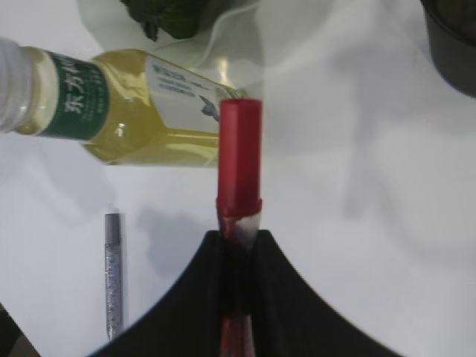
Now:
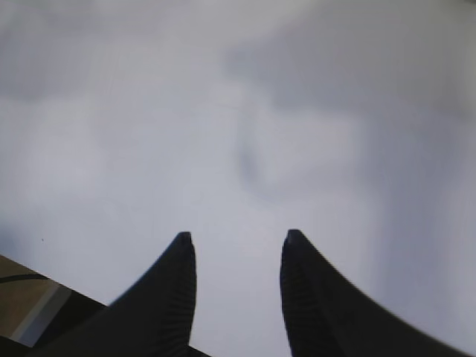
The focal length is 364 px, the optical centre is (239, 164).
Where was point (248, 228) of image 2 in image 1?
out of view
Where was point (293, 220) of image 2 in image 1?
out of view
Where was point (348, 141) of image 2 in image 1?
out of view
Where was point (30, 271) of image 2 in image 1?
out of view
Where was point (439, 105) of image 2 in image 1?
out of view
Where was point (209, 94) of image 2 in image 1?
out of view
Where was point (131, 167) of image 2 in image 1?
out of view
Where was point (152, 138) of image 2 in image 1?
out of view
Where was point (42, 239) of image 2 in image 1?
out of view
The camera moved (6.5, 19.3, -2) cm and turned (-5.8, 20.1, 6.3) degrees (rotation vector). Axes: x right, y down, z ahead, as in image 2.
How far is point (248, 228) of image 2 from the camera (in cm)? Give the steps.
Match in image 1: out of view, so can't triangulate
Depth ≈ 30.8 cm
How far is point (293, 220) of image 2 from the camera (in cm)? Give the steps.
Match in image 1: out of view, so can't triangulate
Depth ≈ 30.0 cm
